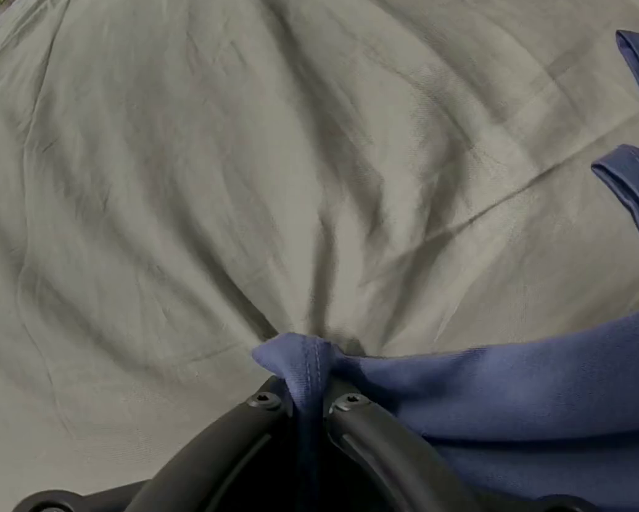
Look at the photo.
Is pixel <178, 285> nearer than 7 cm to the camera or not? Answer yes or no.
No
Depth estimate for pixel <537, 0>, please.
That's 13.0 cm.
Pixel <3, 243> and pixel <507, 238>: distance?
~21.4 cm
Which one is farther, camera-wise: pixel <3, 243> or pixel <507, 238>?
I think pixel <3, 243>.
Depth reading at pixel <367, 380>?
I'd say 9.3 cm.
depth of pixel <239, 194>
The camera is 11.3 cm from pixel <239, 194>.
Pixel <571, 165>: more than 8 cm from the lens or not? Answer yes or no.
Yes
